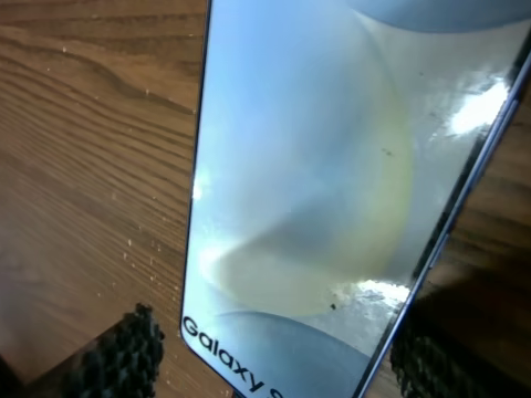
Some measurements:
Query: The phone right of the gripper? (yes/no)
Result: Yes
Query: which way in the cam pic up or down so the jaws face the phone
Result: Up
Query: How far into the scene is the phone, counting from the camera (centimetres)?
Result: Approx. 7.4cm
